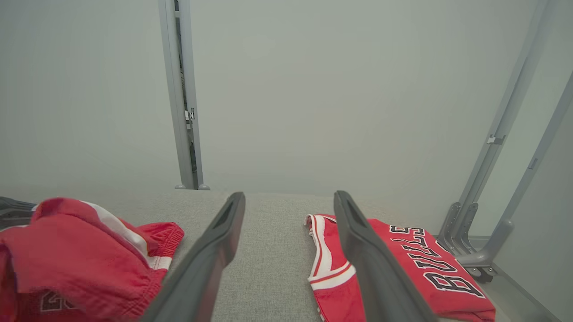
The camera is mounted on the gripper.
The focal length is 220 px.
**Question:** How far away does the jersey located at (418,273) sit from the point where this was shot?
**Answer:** 256 millimeters

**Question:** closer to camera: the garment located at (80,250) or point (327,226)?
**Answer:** the garment located at (80,250)

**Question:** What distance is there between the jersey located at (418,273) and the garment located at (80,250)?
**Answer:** 334 millimeters

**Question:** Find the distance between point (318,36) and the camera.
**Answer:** 589 millimeters

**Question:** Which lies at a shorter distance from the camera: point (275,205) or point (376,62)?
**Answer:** point (275,205)

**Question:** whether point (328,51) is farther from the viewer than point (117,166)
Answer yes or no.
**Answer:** no

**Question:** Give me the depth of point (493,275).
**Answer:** 698 millimeters

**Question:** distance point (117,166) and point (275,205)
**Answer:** 606 millimeters

